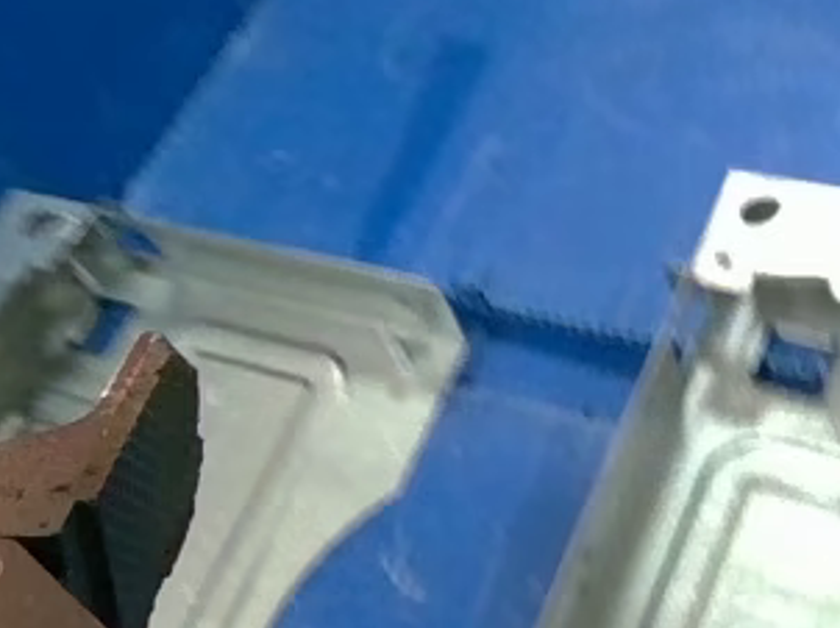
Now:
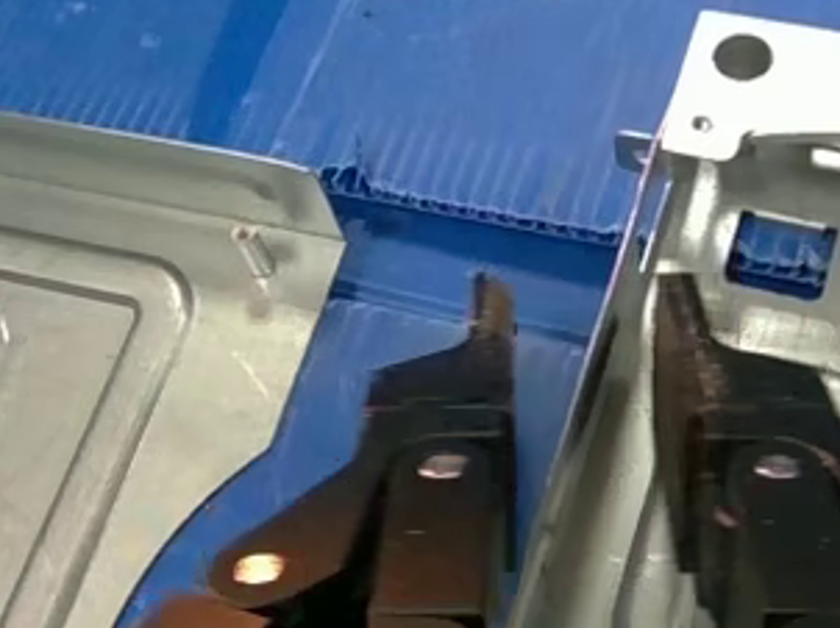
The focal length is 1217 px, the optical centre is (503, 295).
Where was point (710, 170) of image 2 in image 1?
[746, 296]
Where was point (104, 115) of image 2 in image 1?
[295, 239]
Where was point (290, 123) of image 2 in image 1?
[431, 247]
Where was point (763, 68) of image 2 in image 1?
[774, 221]
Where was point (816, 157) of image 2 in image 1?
[822, 288]
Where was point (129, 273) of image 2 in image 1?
[305, 359]
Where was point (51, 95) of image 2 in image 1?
[257, 223]
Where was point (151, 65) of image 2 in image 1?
[331, 201]
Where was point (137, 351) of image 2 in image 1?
[307, 417]
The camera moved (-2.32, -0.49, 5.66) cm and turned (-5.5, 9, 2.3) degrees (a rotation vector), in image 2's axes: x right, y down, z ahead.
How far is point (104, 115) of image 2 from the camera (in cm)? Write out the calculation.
Match in image 1: (295, 239)
Lens distortion: small
Corrected for the turn = (295, 239) rotated by (5.5, -9, -2.3) degrees = (83, 129)
Shift in x = 83 − 104 = -21 px
Pixels from centre = 83 − 503 = -420 px
Depth = (focal length × move right − pixels from centre × move ahead) ÷ shift = (1217 × (-2.32) − (-420) × 5.66) ÷ (-21) = (-2823.44 − (-2377.2)) ÷ (-21) = -446.24 ÷ (-21) = 21.2 cm
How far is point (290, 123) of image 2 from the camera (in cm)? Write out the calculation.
Match in image 1: (431, 247)
Lens distortion: small
Corrected for the turn = (431, 247) rotated by (5.5, -9, -2.3) degrees = (230, 134)
Shift in x = 230 − 290 = -60 px
Pixels from centre = 230 − 503 = -273 px
Depth = (focal length × move right − pixels from centre × move ahead) ÷ shift = (1217 × (-2.32) − (-273) × 5.66) ÷ (-60) = (-2823.44 − (-1545.18)) ÷ (-60) = -1278.26 ÷ (-60) = 21.3 cm
